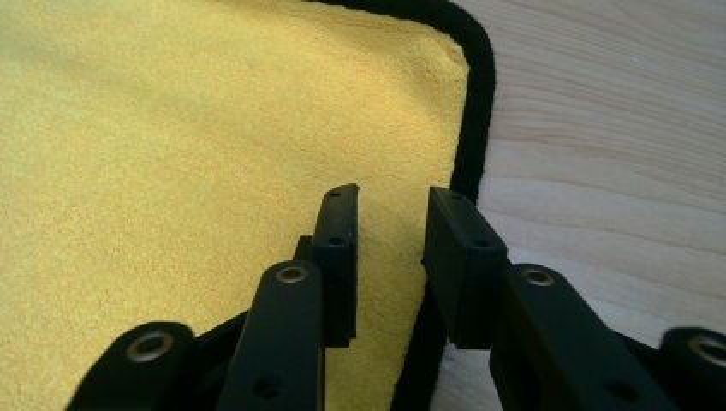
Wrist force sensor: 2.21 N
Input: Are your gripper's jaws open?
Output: Yes, they're apart.
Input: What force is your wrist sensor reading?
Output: My wrist force sensor reads 2.21 N.
Input: depth from camera for the point at x=410, y=151
I need it in inches. No need to be exact. Use a full sentence.
Output: The point at x=410, y=151 has a depth from the camera of 5 inches.
Input: How far is the cloth at x=172, y=129 from where the picture was taken? I need it in inches. No need to be exact. Use a full sentence.
Output: The distance between the camera and the cloth at x=172, y=129 comes out to 5 inches.
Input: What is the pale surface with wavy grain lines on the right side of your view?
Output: It is a light wood or wood-look surface, probably a tabletop.
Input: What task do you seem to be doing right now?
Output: I seem to be getting ready to grasp the edge of a yellow towel, perhaps to fold or move it.
